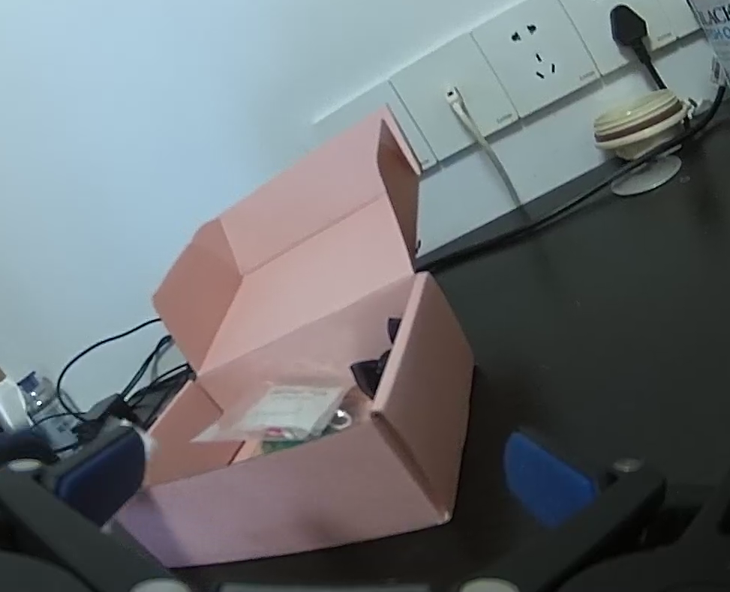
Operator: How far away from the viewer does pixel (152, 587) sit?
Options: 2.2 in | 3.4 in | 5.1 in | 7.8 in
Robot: 2.2 in
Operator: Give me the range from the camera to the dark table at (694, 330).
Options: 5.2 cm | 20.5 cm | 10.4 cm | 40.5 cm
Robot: 20.5 cm
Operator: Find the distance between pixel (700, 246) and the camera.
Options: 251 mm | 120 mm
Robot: 251 mm
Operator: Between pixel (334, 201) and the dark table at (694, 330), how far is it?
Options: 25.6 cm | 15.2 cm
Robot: 25.6 cm
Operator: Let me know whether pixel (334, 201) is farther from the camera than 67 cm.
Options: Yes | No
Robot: No
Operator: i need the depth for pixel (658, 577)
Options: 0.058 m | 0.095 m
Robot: 0.058 m
